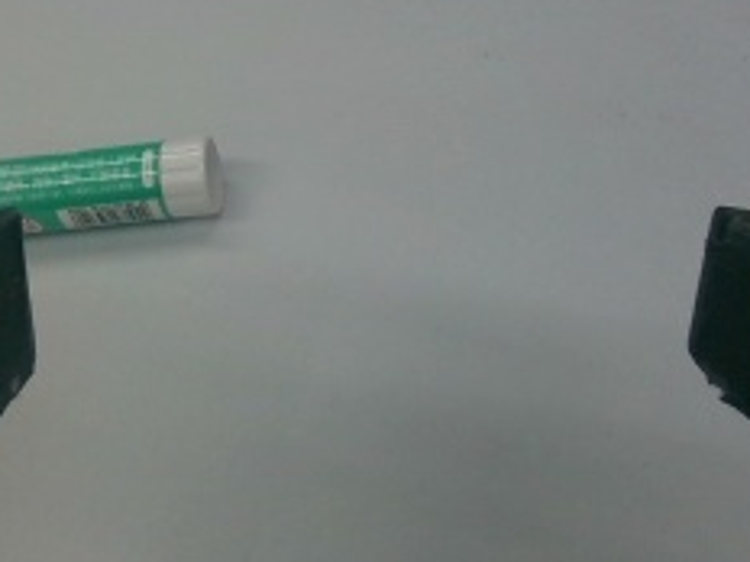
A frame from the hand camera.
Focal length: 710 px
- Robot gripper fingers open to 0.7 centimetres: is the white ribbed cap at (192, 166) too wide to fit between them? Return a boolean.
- true
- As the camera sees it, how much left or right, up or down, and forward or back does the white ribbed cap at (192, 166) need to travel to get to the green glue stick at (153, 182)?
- left 1.2 centimetres, down 0.5 centimetres and forward 0.0 centimetres
